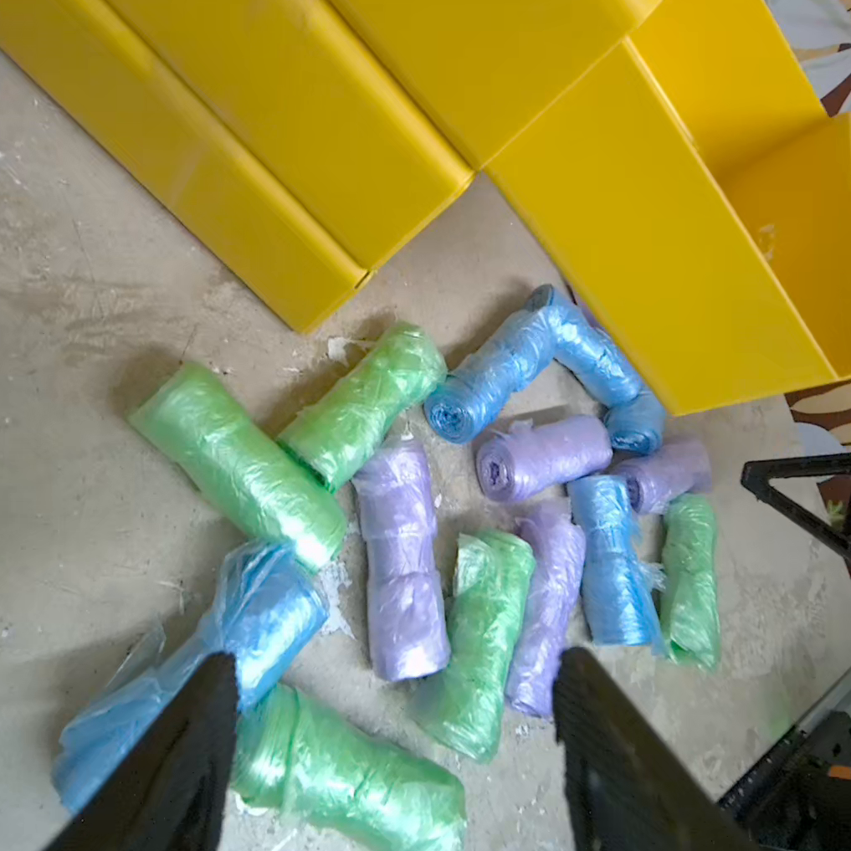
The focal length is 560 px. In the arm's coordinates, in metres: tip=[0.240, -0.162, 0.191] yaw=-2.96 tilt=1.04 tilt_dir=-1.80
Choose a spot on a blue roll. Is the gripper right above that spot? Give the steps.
Blue roll: pixel (251, 618)
Where the gripper would land: (164, 665)
Offset right in the image ≈ 0.024 m
Offset up in the image ≈ 0.016 m
Image right, in the arm's axes = (cos(yaw), sin(yaw)) = (cos(-2.96), sin(-2.96)) = (-0.984, -0.181)
Image up, in the arm's axes = (-sin(yaw), cos(yaw)) = (0.181, -0.984)
Move = offset right × image right + offset up × image up = 0.024 × (-0.984, -0.181) + 0.016 × (0.181, -0.984) = (-0.021, -0.020) m
New position = tip + move = (0.240, -0.162) + (-0.021, -0.020) = (0.219, -0.182) m
Length of the move = √((-0.021)² + (-0.020)²) = 0.029 m
Lined up (within 0.02 m)? 0.029 ≥ 0.02, so no
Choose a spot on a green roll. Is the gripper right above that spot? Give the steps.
Green roll: pixel (345, 782)
Where the gripper would land: (164, 665)
Offset right in the image ≈ 0.072 m
Offset up in the image ≈ -0.040 m
Image right, in the arm's axes = (cos(yaw), sin(yaw)) = (cos(-2.96), sin(-2.96)) = (-0.984, -0.181)
Image up, in the arm's axes = (-sin(yaw), cos(yaw)) = (0.181, -0.984)
Move = offset right × image right + offset up × image up = 0.072 × (-0.984, -0.181) + (-0.040) × (0.181, -0.984) = (-0.078, 0.026) m
New position = tip + move = (0.240, -0.162) + (-0.078, 0.026) = (0.162, -0.136) m
Length of the move = √((-0.078)² + 0.026²) = 0.082 m
Lined up (within 0.02 m)? 0.082 ≥ 0.02, so no
